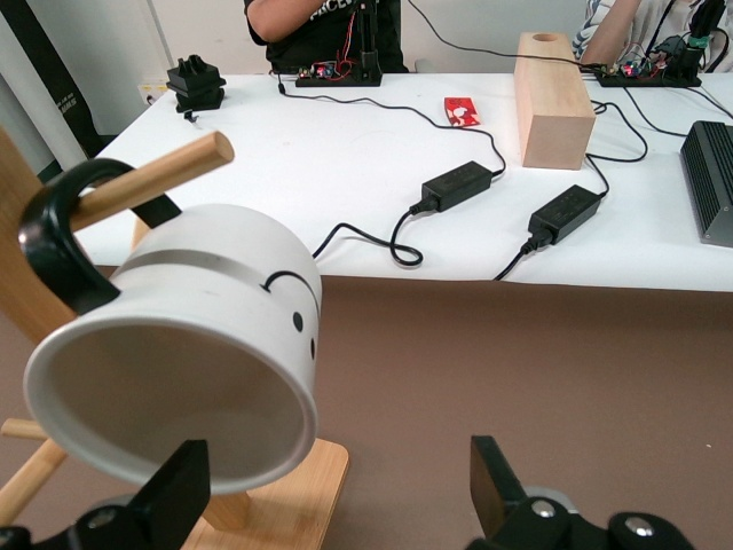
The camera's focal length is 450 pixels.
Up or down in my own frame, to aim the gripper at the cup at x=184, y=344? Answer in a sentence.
In gripper coordinates, the vertical direction toward the cup at x=184, y=344 is up.
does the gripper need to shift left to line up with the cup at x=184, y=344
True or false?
True
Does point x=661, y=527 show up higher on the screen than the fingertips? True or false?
False.
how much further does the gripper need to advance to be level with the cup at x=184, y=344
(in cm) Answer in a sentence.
The fingertips would come level with the cup at x=184, y=344 after a forward move of 2.8 cm.
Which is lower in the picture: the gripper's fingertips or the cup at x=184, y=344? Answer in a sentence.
In the picture, the gripper's fingertips appear lower than the cup at x=184, y=344.
